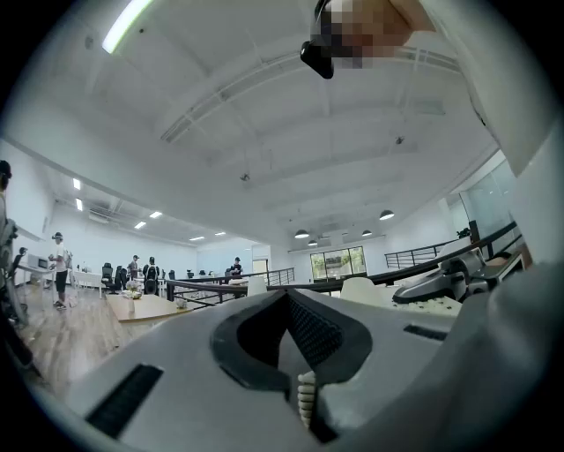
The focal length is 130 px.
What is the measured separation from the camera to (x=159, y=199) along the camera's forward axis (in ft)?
6.172

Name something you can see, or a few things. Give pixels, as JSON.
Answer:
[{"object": "coiled cord", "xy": [306, 400]}]

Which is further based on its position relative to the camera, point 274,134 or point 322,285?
point 274,134

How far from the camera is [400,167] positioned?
3.351m

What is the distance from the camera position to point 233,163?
3.097 m

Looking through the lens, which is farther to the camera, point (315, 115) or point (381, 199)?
point (381, 199)

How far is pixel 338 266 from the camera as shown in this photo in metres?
7.334

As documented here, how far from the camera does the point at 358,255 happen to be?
23.890 feet

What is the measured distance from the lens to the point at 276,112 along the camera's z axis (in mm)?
2011

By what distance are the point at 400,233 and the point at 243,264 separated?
816.4 centimetres

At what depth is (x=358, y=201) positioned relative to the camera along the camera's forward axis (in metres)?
5.432

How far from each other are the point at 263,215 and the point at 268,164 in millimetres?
2468

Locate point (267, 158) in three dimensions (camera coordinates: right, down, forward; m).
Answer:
(-0.409, -1.703, 3.152)

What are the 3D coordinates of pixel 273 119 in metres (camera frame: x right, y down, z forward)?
(-0.192, -2.028, 2.153)

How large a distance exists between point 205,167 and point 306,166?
104.61 inches

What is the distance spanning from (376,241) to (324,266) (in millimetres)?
3586

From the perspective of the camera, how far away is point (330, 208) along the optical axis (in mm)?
5829

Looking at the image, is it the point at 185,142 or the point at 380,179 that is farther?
the point at 380,179
